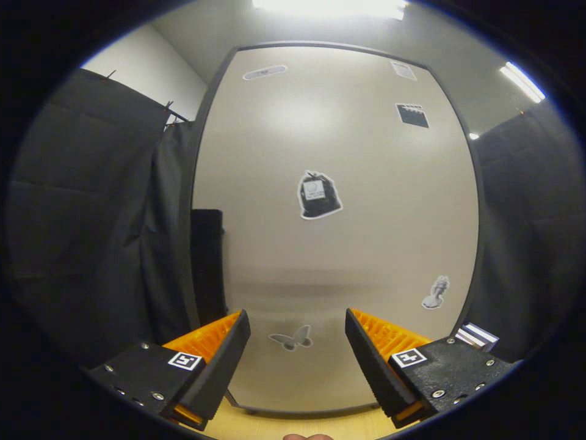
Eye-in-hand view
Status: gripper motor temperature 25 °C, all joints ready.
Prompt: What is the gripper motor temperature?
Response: 25 °C

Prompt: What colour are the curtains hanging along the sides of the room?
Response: The curtains are black.

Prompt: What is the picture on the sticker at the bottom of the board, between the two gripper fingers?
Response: A butterfly

Prompt: camera to the spot at 331,244 distance pls
Use centimetres.
Response: Approximately 19.1 centimeters.

Prompt: Camera-to-butterfly at 293,341 range? Use centimetres.
Response: Roughly 19.3 centimeters from the viewpoint.

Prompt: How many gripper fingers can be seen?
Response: Two

Prompt: What's the range from the camera to point 355,215? Use centimetres.
Response: Depth: 19.0 centimeters.

Prompt: Point 201,242 — depth? Use centimetres.
Response: Looks like 17.1 centimeters.

